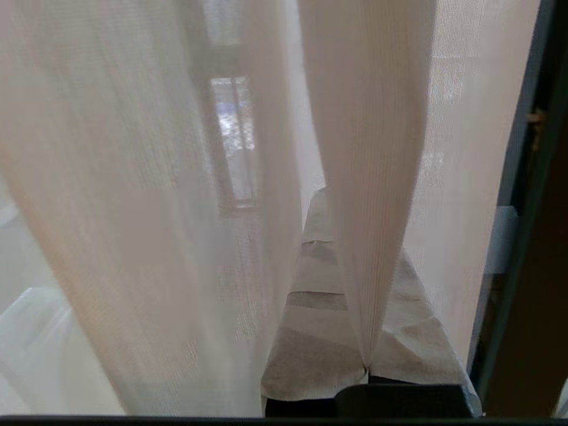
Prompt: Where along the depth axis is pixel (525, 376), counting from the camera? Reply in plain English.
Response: About 36.0 centimetres from the camera.

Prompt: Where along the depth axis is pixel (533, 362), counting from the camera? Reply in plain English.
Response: About 35.2 centimetres from the camera.

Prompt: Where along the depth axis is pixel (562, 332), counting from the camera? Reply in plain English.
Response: About 33.0 centimetres from the camera.

